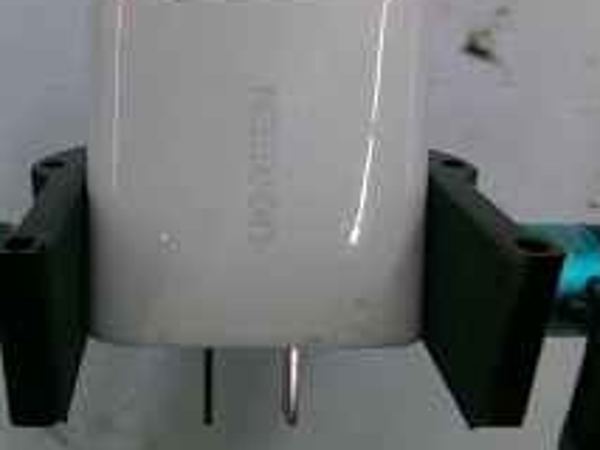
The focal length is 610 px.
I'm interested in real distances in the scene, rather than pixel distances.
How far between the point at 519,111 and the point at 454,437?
7.4 centimetres

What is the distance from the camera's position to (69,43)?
12.5 centimetres

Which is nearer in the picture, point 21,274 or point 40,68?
point 21,274

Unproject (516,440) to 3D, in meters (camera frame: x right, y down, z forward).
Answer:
(0.047, 0.048, 0.149)

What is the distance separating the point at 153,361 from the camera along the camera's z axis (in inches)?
5.26

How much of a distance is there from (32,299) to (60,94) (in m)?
0.071

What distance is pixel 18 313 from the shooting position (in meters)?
0.070

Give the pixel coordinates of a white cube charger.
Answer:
[257, 158]

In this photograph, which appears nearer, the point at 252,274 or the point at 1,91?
the point at 252,274

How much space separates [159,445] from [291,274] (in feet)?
0.226

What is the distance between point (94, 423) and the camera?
0.434 feet

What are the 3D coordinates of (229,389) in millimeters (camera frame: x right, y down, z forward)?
(-16, 36, 137)

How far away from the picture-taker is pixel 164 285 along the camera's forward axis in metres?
0.087

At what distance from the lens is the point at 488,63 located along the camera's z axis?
14.1 centimetres

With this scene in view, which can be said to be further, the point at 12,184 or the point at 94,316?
the point at 12,184

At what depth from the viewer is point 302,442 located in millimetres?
141

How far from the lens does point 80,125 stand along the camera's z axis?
0.127 m

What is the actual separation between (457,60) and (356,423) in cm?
8.3
